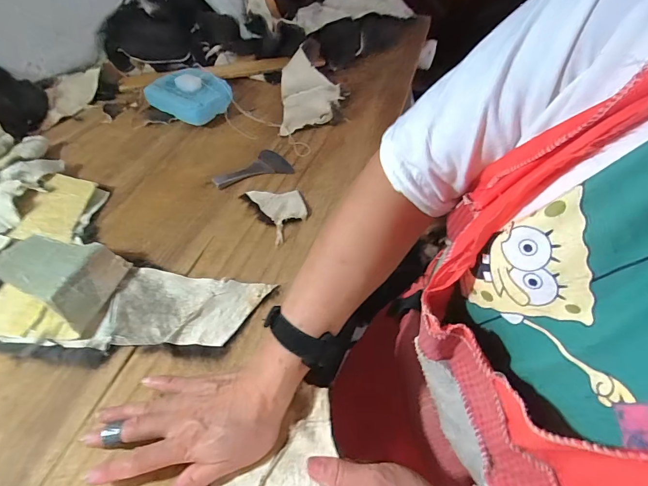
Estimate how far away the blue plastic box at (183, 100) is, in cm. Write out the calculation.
Edges: (144, 96), (233, 96)
Physical size: about 18.5 cm
Size in pixels = 233 - 144 = 89 px
Focal length: about 370 px
Distance = focal length * physical size / size in pixels = 370 * 18.5 / 89 = 76.9 cm
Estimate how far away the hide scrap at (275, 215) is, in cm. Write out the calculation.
Edges: (246, 191), (281, 244)
Physical size: about 9.9 cm
Size in pixels = sqrt((281 - 246)^2 + (244 - 191)^2) = 64 px
Distance = focal length * physical size / size in pixels = 370 * 9.9 / 64 = 57.2 cm
